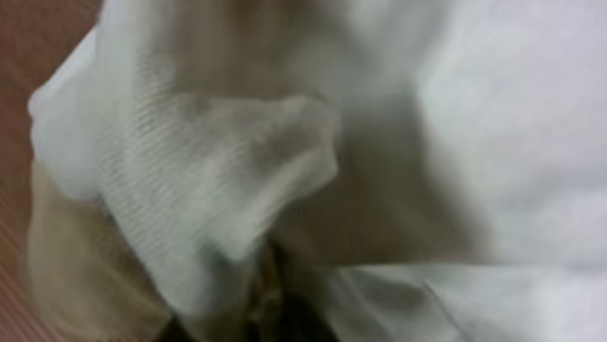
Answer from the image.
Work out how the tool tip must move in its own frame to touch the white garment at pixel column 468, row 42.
Right 53 mm; up 55 mm; forward 34 mm
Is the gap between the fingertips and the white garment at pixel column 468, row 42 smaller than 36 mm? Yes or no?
No
